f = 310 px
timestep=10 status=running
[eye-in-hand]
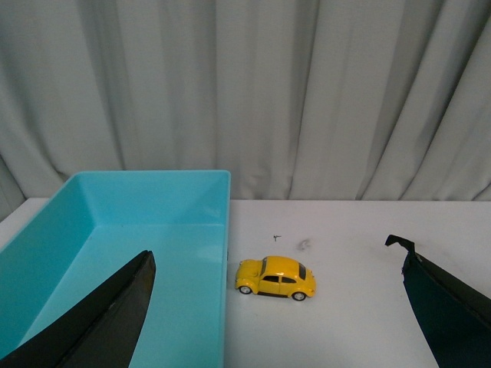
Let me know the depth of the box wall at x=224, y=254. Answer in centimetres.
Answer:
33.5 cm
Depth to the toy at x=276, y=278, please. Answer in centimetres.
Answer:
38.9 cm
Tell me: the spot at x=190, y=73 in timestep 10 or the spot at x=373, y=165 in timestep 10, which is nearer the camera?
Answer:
the spot at x=190, y=73 in timestep 10
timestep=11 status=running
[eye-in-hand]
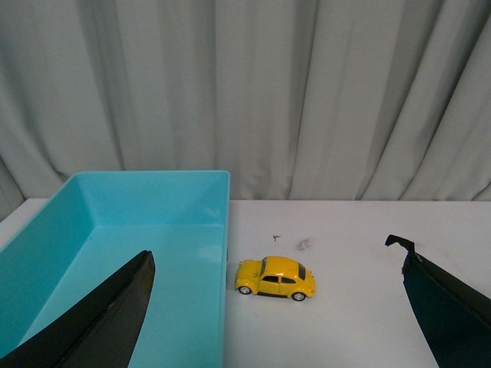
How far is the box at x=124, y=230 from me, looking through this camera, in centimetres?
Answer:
51.3 cm
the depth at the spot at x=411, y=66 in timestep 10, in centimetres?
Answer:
45.2 cm
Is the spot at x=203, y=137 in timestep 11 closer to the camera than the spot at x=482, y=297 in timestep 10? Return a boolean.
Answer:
false
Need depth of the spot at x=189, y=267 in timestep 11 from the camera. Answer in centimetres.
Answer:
44.1 cm
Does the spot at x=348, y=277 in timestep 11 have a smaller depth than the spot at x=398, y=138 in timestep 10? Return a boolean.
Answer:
true
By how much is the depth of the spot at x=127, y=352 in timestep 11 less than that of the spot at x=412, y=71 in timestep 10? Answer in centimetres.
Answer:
37.3 cm
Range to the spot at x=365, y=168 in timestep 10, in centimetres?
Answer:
54.9 cm
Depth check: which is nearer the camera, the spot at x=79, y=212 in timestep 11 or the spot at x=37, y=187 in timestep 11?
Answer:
the spot at x=79, y=212 in timestep 11
